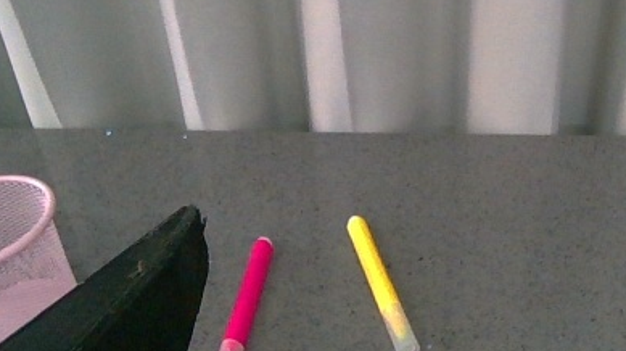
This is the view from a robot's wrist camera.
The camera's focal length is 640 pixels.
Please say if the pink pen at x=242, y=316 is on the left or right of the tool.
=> left
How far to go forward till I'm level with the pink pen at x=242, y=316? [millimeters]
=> 223 millimeters
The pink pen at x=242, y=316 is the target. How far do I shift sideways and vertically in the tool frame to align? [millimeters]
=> left by 121 millimeters; down by 286 millimeters
